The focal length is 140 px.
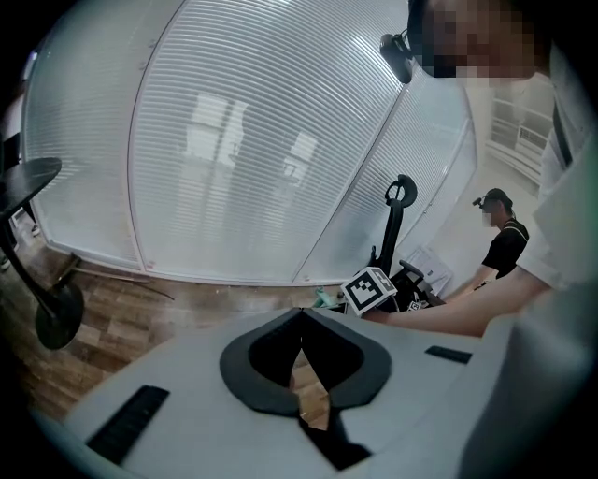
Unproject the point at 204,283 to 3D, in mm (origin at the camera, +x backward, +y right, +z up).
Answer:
(-828, -653, -305)

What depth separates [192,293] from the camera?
74.1 centimetres

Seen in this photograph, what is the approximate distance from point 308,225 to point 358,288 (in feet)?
2.15

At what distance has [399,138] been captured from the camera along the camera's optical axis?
0.66 m

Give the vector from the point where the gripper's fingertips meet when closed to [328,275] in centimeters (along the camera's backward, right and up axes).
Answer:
(-119.5, 26.0, -29.4)

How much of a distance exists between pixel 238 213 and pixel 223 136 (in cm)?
36.1

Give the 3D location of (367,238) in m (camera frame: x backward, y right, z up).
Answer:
(-1.145, 0.580, 0.008)

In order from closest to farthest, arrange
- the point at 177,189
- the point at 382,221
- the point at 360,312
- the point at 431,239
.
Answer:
the point at 360,312 → the point at 177,189 → the point at 382,221 → the point at 431,239

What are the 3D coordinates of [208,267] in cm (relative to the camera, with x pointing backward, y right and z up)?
(-80.4, -58.5, -18.0)

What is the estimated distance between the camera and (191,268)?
0.76 metres

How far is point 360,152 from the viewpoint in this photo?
2.186ft

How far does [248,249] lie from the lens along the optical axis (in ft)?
2.70

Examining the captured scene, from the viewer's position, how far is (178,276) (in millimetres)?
744

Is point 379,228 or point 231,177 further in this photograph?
point 379,228

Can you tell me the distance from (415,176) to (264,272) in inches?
55.10

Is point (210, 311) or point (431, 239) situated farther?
point (431, 239)

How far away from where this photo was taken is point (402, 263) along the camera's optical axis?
3.298 ft

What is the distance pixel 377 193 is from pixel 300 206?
56.2 centimetres

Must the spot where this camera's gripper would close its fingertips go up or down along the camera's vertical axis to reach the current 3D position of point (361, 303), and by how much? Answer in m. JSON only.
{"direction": "down", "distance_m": 0.059}

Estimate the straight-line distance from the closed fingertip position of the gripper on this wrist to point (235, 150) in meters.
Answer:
0.64

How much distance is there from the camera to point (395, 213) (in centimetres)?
56.7

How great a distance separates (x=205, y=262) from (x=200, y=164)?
22.55 inches

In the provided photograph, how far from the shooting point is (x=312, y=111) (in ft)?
1.60

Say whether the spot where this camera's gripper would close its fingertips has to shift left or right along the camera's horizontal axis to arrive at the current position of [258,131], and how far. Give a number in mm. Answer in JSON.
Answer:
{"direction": "left", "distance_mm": 179}

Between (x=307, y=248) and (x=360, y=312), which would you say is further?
(x=307, y=248)

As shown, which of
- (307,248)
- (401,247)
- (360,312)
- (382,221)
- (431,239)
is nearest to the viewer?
(360,312)

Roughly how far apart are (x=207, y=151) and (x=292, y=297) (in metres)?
1.10
